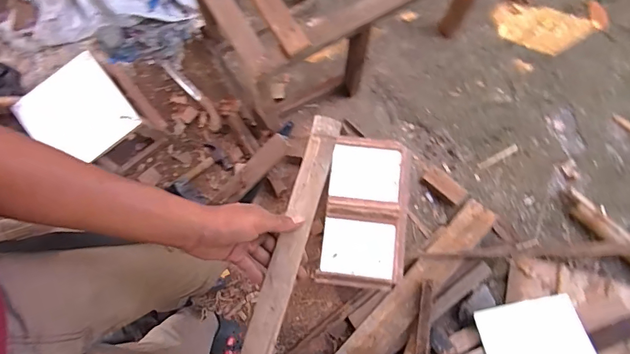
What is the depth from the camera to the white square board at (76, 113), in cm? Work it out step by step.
Edges: (30, 137), (110, 77)
Physical size across the line of sight ≈ 29.5 cm
Size in pixels = √((110 − 30)² + (137 − 77)²) = 100 px
Focal length ≈ 420 px
Depth = focal length × physical size / size in pixels = 420 × 29.5 / 100 = 123.9 cm
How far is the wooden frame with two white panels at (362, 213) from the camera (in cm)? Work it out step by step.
Edges: (369, 138), (356, 286)
Physical size across the line of sight ≈ 37.7 cm
Size in pixels = √((369 − 356)² + (286 − 138)²) = 149 px
Depth = focal length × physical size / size in pixels = 420 × 37.7 / 149 = 106.3 cm
